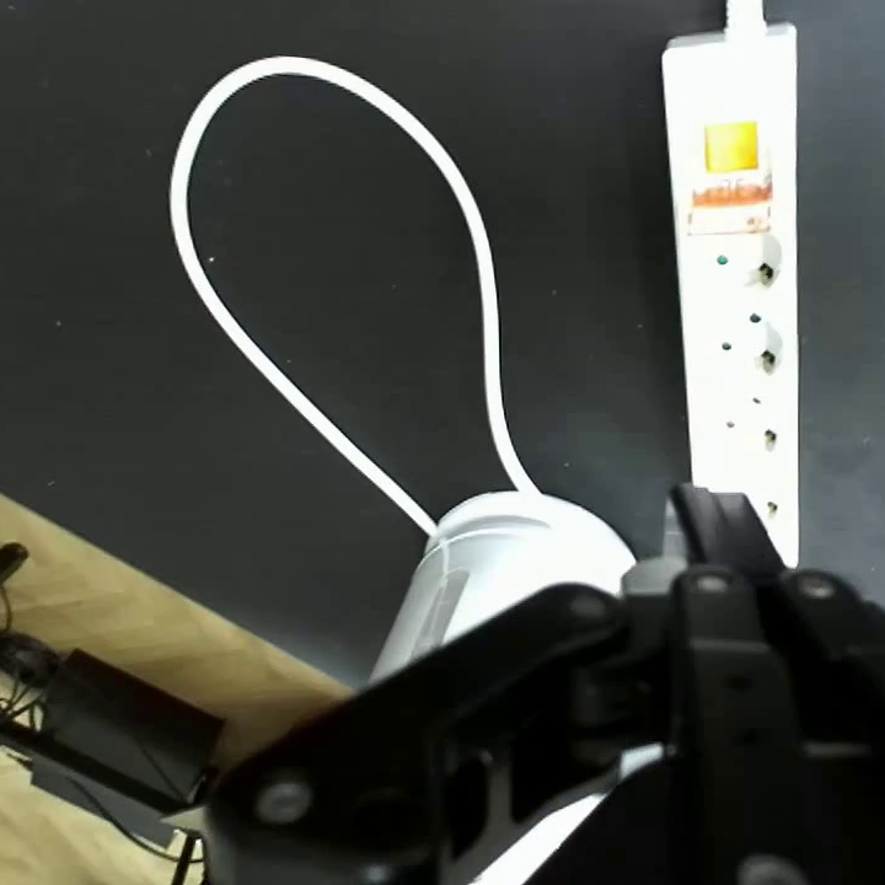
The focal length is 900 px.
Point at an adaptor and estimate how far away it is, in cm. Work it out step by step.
Position in the image: (740, 295)
Edges: (679, 283), (797, 282)
Span in the image = sqrt((797 - 679)**2 + (283 - 282)**2) = 118 px
True span ~ 5.1 cm
Distance from the camera = focal length * true span / span in the image = 900 * 5.1 / 118 = 38.9 cm
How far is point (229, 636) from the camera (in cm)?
180.6
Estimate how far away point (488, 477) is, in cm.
51.9
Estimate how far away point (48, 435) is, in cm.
57.9
